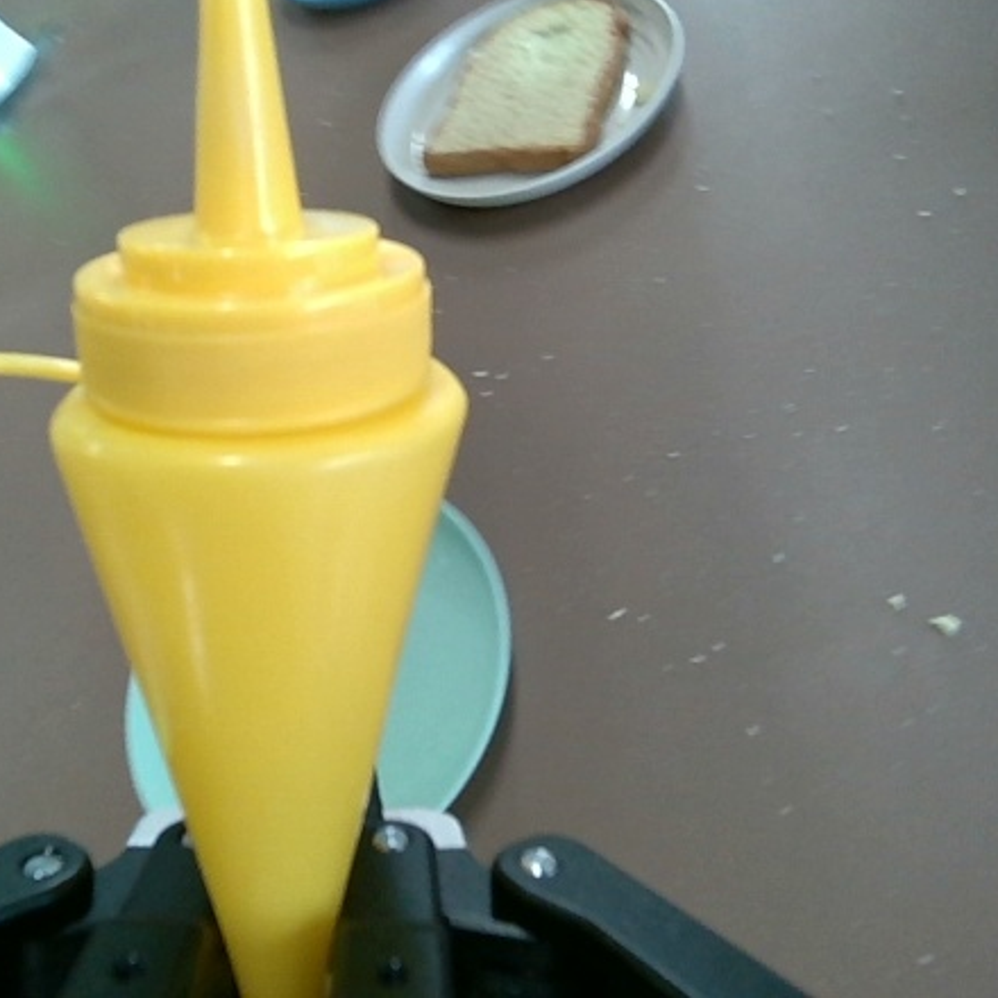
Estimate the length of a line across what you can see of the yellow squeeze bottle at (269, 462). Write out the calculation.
Real size ≈ 3.9 cm
Edge pixels: (60, 411), (438, 504)
Size in the image = sqrt((438 - 60)^2 + (504 - 411)^2) = 389 px
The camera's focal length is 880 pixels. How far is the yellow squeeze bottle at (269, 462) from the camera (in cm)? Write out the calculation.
Depth = focal length * real size / size in the image = 880 * 3.9 / 389 = 8.8 cm
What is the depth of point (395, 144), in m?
0.591
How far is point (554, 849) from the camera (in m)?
0.113
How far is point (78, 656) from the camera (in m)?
0.508
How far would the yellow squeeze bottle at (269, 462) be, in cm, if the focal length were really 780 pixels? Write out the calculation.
Depth = focal length * real size / size in the image = 780 * 3.9 / 389 = 7.8 cm
